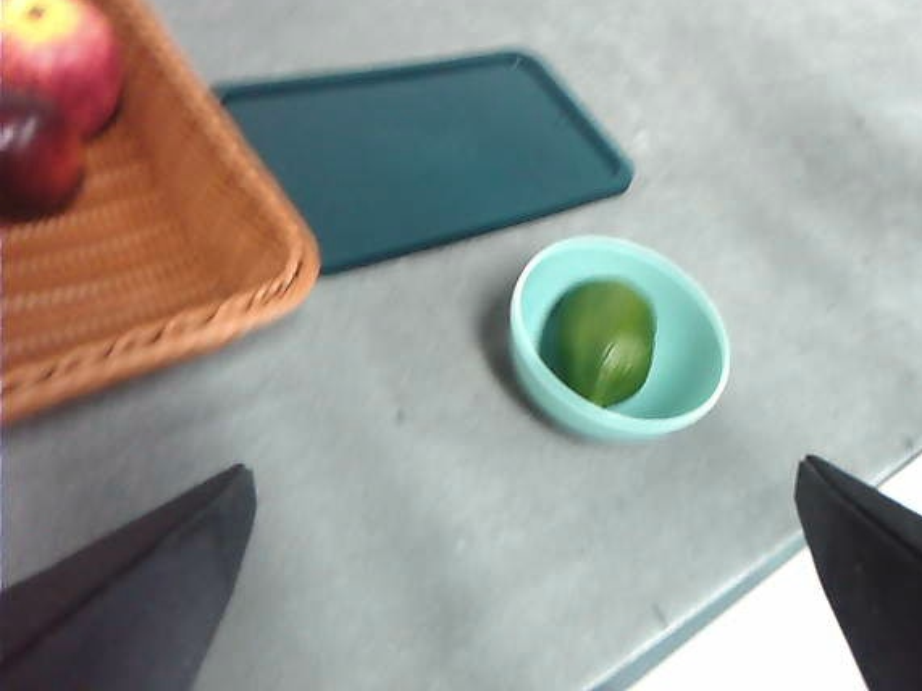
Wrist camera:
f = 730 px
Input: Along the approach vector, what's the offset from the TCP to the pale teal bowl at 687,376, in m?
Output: 0.265 meters.
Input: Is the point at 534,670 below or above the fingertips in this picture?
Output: Below.
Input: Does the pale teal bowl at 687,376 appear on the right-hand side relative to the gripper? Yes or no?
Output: Yes.
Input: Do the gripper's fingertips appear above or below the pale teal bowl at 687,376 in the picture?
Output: Below.
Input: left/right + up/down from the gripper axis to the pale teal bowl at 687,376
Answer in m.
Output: 0.088 meters to the right, 0.111 meters down.
